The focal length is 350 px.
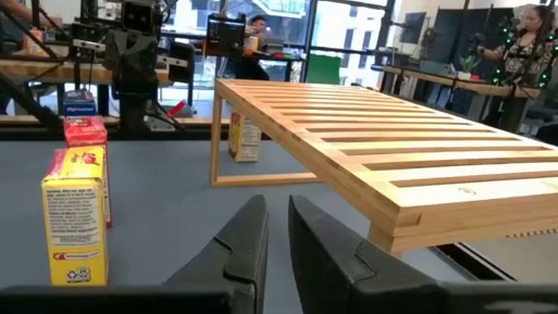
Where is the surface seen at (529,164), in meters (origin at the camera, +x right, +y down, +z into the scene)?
(0.192, 0.006, 0.283)

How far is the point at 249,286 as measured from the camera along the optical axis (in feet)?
0.181

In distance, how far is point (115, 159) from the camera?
575 mm

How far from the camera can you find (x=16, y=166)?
1.599ft

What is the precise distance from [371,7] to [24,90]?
4.389 meters

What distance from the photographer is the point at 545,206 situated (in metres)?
0.216

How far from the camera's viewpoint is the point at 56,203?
24.8cm

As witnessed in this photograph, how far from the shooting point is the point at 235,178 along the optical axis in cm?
56.6

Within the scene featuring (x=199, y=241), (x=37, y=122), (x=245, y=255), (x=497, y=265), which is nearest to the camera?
(x=245, y=255)

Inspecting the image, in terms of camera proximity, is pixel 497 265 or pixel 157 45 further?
pixel 157 45

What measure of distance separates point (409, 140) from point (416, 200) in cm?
13.6

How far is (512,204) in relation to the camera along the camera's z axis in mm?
205

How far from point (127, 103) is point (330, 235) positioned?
68.6 cm

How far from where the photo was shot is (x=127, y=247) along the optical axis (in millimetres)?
377

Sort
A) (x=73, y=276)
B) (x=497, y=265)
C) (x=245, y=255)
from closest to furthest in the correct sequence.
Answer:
(x=245, y=255)
(x=73, y=276)
(x=497, y=265)

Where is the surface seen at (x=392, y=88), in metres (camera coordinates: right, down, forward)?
(1.235, -0.758, 3.937)

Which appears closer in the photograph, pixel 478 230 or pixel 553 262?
pixel 478 230

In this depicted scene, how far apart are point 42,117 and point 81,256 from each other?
48.7 cm

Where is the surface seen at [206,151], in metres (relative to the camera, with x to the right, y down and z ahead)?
(-0.143, -0.011, 0.674)

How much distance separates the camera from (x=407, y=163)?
251 mm

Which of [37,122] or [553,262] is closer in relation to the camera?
[553,262]

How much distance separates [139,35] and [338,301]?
0.532m

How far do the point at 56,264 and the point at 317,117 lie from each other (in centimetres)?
25.8
